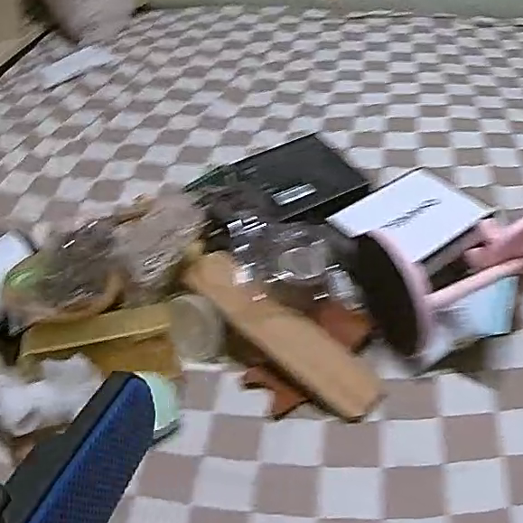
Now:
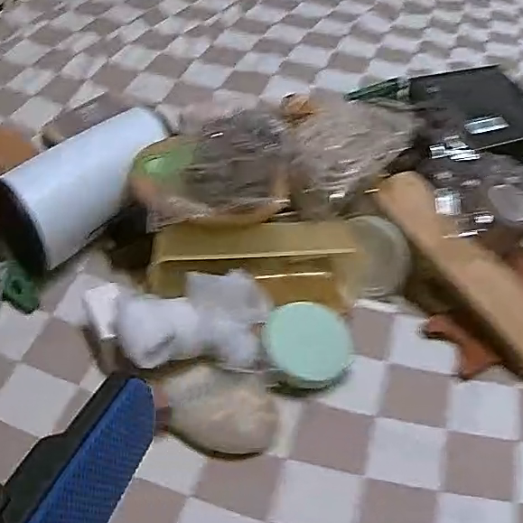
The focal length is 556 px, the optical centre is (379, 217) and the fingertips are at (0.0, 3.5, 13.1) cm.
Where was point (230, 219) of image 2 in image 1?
[70, 316]
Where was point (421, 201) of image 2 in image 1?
[224, 276]
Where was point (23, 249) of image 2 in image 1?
out of view
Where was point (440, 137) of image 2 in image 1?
[237, 218]
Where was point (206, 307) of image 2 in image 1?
[59, 386]
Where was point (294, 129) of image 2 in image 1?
[124, 232]
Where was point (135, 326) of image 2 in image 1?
[8, 406]
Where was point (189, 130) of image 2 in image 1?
[48, 245]
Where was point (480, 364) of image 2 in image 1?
[290, 404]
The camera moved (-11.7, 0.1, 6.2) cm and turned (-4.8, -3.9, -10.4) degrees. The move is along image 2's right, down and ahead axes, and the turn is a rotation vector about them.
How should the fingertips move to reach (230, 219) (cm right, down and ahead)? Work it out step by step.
Match in image 1: (70, 316)
Lens distortion: too large to triangulate
Estimated depth: about 29.5 cm
Right of the camera: about -8.1 cm
Down from the camera: about 0.1 cm
From the fingertips = (right, down, depth) - fingertips = (-8.1, 0.1, 29.5) - (0.0, 3.5, 13.1) = (-8.1, -3.4, 16.4) cm
Would closing now pinch that exact spot? no
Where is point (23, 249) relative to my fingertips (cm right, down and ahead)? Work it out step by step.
Match in image 1: out of view, so can't triangulate
Estimated depth: about 28.8 cm
Right of the camera: about -21.6 cm
Down from the camera: about 2.0 cm
From the fingertips = (right, down, depth) - fingertips = (-21.6, 2.0, 28.8) - (0.0, 3.5, 13.1) = (-21.6, -1.5, 15.7) cm
Would closing now pinch that exact spot? no
